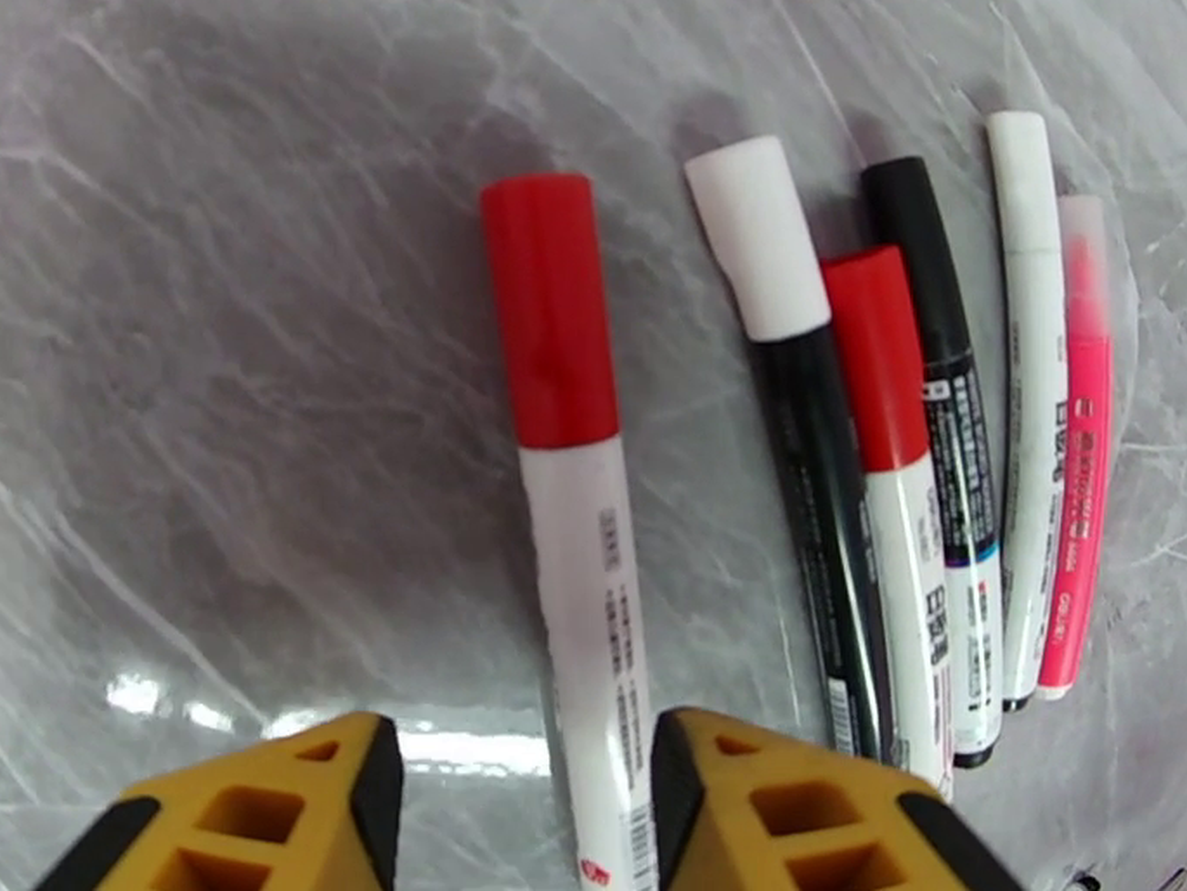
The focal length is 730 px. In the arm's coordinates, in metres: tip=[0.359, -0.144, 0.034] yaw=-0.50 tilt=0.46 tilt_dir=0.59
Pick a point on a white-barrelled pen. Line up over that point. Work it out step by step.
White-barrelled pen: pixel (593, 600)
Spot straight below the gripper: (508, 655)
Error right in the image ~ 0.010 m
Error up in the image ~ 0.015 m
Image right, in the arm's axes = (cos(yaw), sin(yaw)) = (cos(-0.50), sin(-0.50)) = (0.878, -0.479)
Image up, in the arm's axes = (-sin(yaw), cos(yaw)) = (0.479, 0.878)
Move = error right * image right + error up * image up = 0.010 * (0.878, -0.479) + 0.015 * (0.479, 0.878) = (0.016, 0.008) m
Target = tip + move = (0.359, -0.144) + (0.016, 0.008) = (0.375, -0.136) m
Length of the move = sqrt(0.016**2 + 0.008**2) = 0.018 m
Lined up to begin with (within 0.02 m)? 0.018 < 0.02, so yes
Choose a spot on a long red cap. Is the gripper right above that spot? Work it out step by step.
Long red cap: pixel (550, 309)
Spot straight below the gripper: (508, 655)
Error right in the image ~ 0.003 m
Error up in the image ~ 0.057 m
Image right, in the arm's axes = (cos(yaw), sin(yaw)) = (cos(-0.50), sin(-0.50)) = (0.878, -0.479)
Image up, in the arm's axes = (-sin(yaw), cos(yaw)) = (0.479, 0.878)
Move = error right * image right + error up * image up = 0.003 * (0.878, -0.479) + 0.057 * (0.479, 0.878) = (0.030, 0.049) m
Target = tip + move = (0.359, -0.144) + (0.030, 0.049) = (0.389, -0.095) m
Length of the move = sqrt(0.030**2 + 0.049**2) = 0.057 m
Lined up (within 0.02 m)? 0.057 >= 0.02, so no
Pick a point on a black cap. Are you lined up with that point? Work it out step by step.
Black cap: pixel (910, 253)
Spot straight below the gripper: (508, 655)
Error right in the image ~ 0.071 m
Error up in the image ~ 0.070 m
Image right, in the arm's axes = (cos(yaw), sin(yaw)) = (cos(-0.50), sin(-0.50)) = (0.878, -0.479)
Image up, in the arm's axes = (-sin(yaw), cos(yaw)) = (0.479, 0.878)
Move = error right * image right + error up * image up = 0.071 * (0.878, -0.479) + 0.070 * (0.479, 0.878) = (0.096, 0.027) m
Target = tip + move = (0.359, -0.144) + (0.096, 0.027) = (0.455, -0.117) m
Length of the move = sqrt(0.096**2 + 0.027**2) = 0.100 m
Lined up (within 0.02 m)? 0.100 >= 0.02, so no
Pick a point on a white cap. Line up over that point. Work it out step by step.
White cap: pixel (758, 236)
Spot straight below the gripper: (508, 655)
Error right in the image ~ 0.037 m
Error up in the image ~ 0.069 m
Image right, in the arm's axes = (cos(yaw), sin(yaw)) = (cos(-0.50), sin(-0.50)) = (0.878, -0.479)
Image up, in the arm's axes = (-sin(yaw), cos(yaw)) = (0.479, 0.878)
Move = error right * image right + error up * image up = 0.037 * (0.878, -0.479) + 0.069 * (0.479, 0.878) = (0.066, 0.043) m
Target = tip + move = (0.359, -0.144) + (0.066, 0.043) = (0.425, -0.101) m
Length of the move = sqrt(0.066**2 + 0.043**2) = 0.079 m
Lined up to begin with (within 0.02 m)? 0.079 >= 0.02, so no
